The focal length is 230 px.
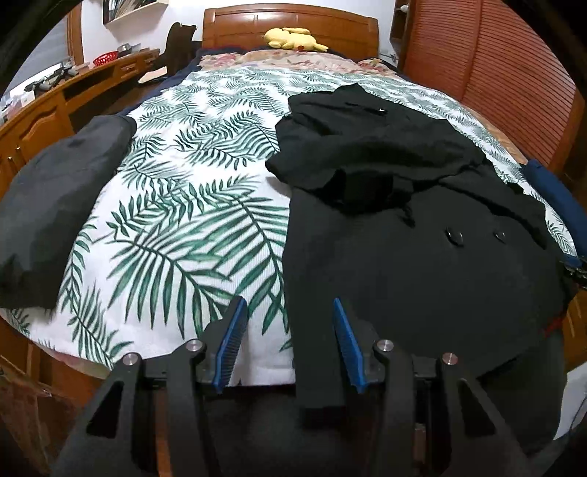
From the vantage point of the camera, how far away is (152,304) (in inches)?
4.84

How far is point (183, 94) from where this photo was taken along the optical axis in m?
0.49

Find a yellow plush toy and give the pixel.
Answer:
[294,37]

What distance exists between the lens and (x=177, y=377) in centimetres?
5.7

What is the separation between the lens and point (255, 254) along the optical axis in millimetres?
144

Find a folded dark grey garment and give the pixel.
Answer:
(55,206)

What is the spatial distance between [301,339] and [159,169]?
0.870 ft

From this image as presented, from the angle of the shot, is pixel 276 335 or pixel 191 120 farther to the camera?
pixel 191 120

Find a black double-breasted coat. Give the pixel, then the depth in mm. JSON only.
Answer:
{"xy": [422, 257], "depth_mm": 152}

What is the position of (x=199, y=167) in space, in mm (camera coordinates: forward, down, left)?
(250, -95, 113)

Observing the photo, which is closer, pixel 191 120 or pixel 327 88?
pixel 191 120

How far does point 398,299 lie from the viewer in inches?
5.08

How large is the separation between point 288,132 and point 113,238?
0.25 m

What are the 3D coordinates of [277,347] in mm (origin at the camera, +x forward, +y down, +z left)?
(120, 59, 8)

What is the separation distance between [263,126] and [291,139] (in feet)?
0.26

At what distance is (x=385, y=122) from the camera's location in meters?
0.40

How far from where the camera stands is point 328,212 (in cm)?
16.5

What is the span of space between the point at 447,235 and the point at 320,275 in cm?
13.7

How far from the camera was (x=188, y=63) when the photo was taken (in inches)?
39.54

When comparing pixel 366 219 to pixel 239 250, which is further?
pixel 366 219

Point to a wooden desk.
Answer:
(55,106)
